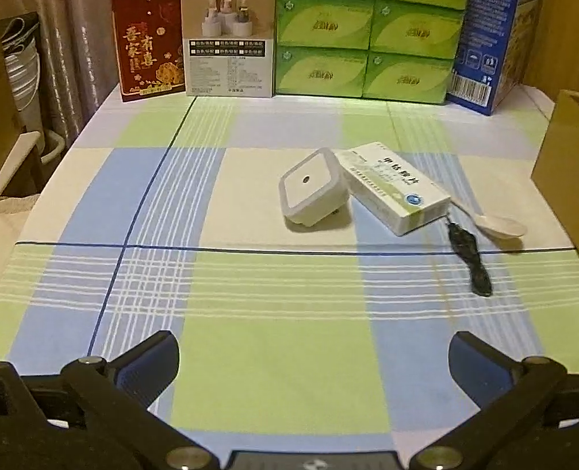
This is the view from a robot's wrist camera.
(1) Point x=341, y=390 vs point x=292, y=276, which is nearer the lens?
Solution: Point x=341, y=390.
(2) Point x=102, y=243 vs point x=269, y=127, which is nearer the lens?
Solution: Point x=102, y=243.
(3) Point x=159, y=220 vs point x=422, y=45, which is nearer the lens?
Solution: Point x=159, y=220.
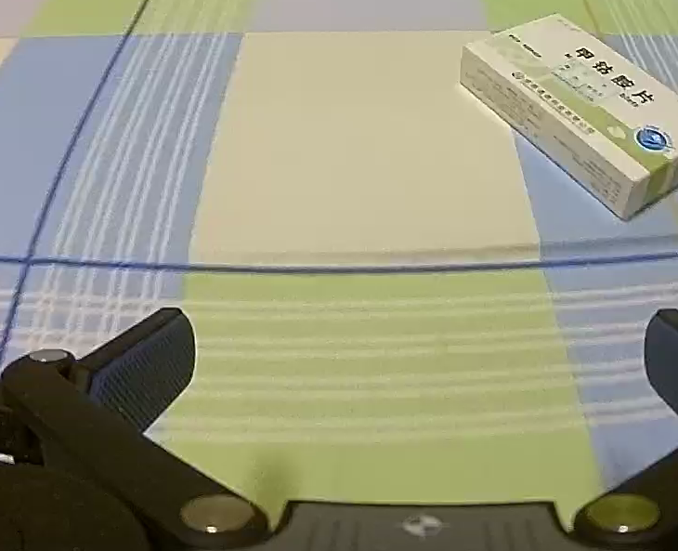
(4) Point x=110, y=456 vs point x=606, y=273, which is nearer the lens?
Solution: Point x=110, y=456.
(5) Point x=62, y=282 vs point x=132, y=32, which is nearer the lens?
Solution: Point x=62, y=282.
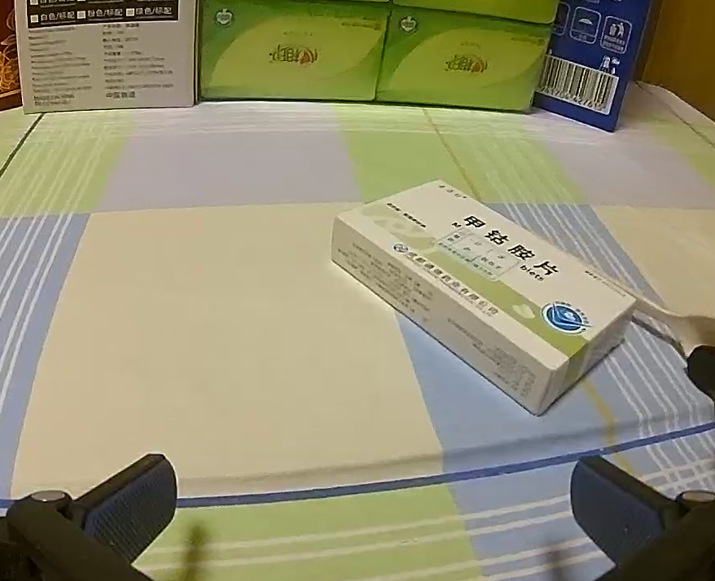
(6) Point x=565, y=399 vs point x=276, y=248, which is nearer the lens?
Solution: Point x=565, y=399.
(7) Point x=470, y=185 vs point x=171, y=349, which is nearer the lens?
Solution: Point x=171, y=349.
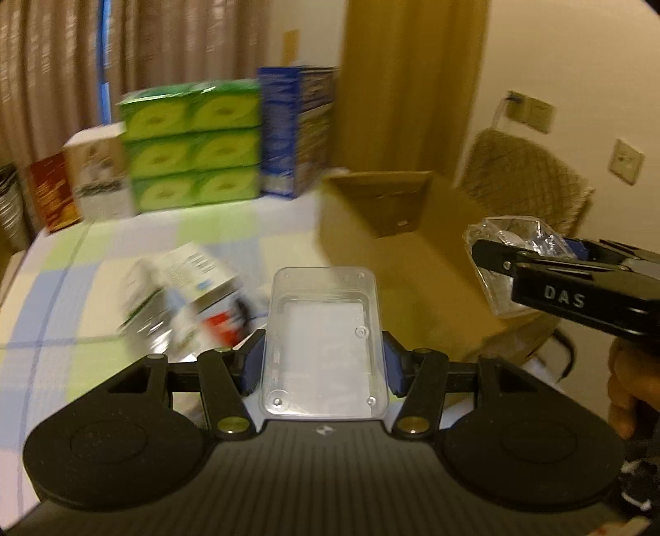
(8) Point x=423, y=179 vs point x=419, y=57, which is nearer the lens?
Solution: Point x=423, y=179.
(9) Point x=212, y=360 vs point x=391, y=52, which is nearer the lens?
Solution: Point x=212, y=360.
